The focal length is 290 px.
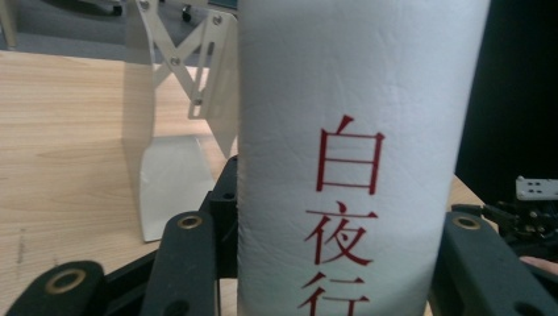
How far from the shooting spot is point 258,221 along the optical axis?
0.205ft

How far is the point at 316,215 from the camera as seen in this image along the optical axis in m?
0.059

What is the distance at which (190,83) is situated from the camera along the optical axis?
0.311 metres

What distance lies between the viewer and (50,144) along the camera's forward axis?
0.929ft

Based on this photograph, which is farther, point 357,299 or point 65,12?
point 65,12

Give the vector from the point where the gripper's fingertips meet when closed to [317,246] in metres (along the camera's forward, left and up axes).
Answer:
(-0.053, 0.001, -0.011)

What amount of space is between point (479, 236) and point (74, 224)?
0.284 metres

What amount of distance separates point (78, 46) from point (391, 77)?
1.634 metres

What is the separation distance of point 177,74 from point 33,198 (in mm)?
169

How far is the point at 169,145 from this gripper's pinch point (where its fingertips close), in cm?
26.9

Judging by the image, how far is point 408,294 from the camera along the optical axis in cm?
6.6

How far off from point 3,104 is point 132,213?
18.4 cm

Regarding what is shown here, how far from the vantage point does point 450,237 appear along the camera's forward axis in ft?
0.219

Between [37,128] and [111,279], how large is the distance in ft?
1.027

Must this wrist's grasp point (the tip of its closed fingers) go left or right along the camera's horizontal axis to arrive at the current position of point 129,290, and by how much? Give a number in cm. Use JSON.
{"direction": "left", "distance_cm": 4.5}

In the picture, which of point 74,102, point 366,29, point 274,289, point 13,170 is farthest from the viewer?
point 74,102

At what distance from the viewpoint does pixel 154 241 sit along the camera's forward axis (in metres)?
0.258

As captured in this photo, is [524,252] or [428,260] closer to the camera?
[428,260]

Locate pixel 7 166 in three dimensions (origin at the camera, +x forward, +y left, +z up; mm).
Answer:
(252, 242, -7)

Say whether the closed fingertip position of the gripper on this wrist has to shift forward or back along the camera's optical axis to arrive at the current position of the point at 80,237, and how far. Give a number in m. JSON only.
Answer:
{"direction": "forward", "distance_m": 0.122}

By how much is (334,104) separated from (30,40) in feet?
5.372

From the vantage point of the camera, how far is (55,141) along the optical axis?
287mm

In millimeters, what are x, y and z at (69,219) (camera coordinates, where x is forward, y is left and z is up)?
(242, 179, -52)

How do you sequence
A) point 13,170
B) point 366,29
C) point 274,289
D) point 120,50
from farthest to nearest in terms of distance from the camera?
point 120,50, point 13,170, point 274,289, point 366,29

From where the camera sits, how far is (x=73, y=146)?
0.291 m

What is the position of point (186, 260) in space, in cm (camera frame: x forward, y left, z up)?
(6.1, 2.0, -2.2)

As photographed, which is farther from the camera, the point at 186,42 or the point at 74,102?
the point at 74,102
